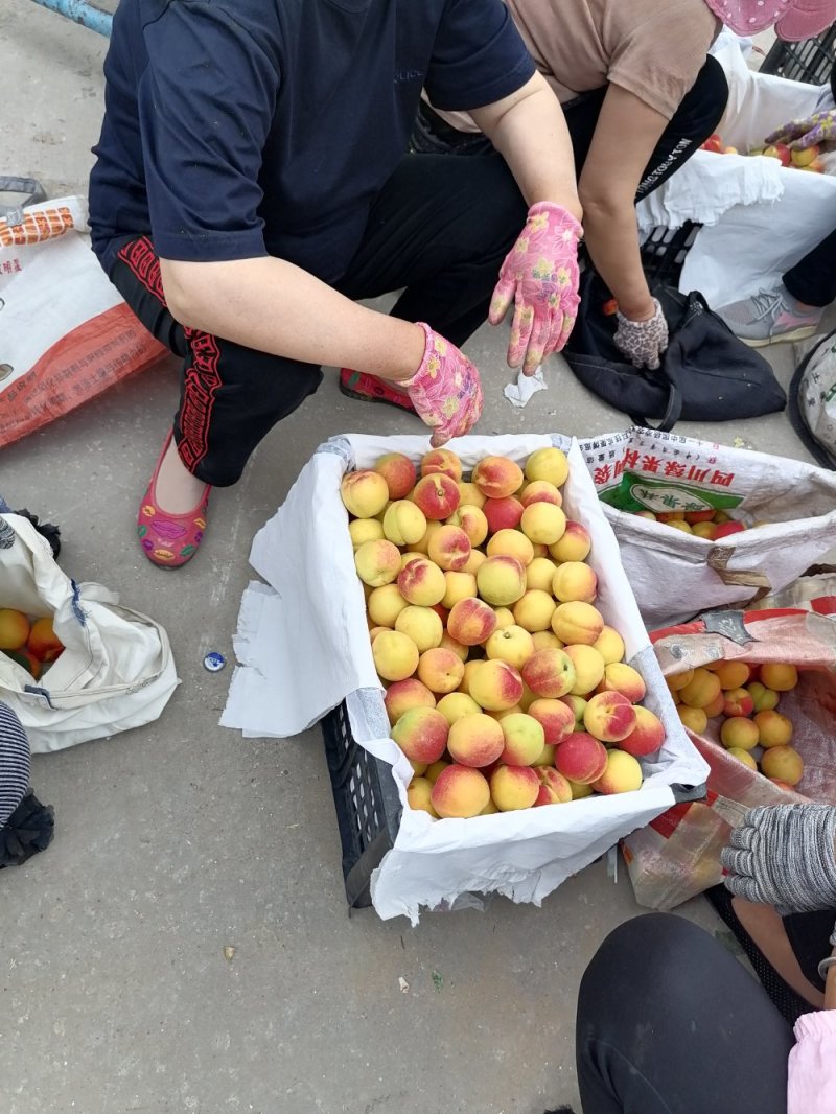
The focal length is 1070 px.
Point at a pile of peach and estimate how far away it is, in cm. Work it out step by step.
Position in the image: (491, 635)
Opposite edges: (421, 458), (562, 803)
Apparent size = sqrt((562 - 421)^2 + (803 - 458)^2) = 373 px
Physical size: about 40.8 cm
Depth = focal length * physical size / apparent size = 1070 * 40.8 / 373 = 117.0 cm
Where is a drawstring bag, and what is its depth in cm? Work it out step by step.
Position in the image: (683, 370)
Opposite edges: (572, 332), (786, 399)
Apparent size = sqrt((786 - 572)^2 + (399 - 332)^2) = 224 px
Physical size: about 38.3 cm
Depth = focal length * physical size / apparent size = 1070 * 38.3 / 224 = 183.0 cm
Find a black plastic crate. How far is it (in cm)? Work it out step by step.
Position in the image: (361, 805)
Opposite edges: (345, 704), (369, 905)
Apparent size = sqrt((369 - 345)^2 + (905 - 704)^2) = 202 px
Physical size: about 23.1 cm
Depth = focal length * physical size / apparent size = 1070 * 23.1 / 202 = 122.4 cm
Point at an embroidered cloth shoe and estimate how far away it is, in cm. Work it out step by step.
Position in the image: (169, 526)
Opposite edges: (169, 432), (172, 567)
Apparent size = sqrt((172 - 169)^2 + (567 - 432)^2) = 135 px
Physical size: about 18.4 cm
Depth = focal length * physical size / apparent size = 1070 * 18.4 / 135 = 145.8 cm
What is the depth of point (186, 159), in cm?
98.1
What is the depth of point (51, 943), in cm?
120.2
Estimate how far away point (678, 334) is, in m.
1.80
